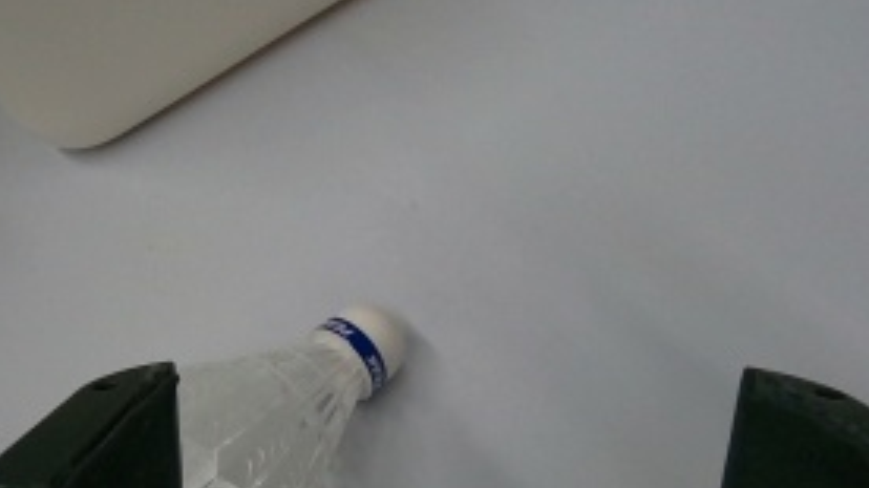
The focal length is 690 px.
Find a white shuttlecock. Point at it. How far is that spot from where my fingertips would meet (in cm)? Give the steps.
Where the fingertips would meet: at (437, 386), depth ≈ 11.2 cm
White shuttlecock: at (266, 401), depth ≈ 16.9 cm
Forward = object depth - fingertip depth = 16.9 - 11.2 = 5.7 cm
Right of the fingertips ≈ -3.8 cm
Down from the fingertips ≈ 0.7 cm
Distance = √(forward² + right² + down²) = √(5.7² + (-3.8)² + 0.7²) = 6.9 cm
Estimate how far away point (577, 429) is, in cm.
19.4
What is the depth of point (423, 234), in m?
0.245
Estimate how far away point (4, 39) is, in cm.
25.0
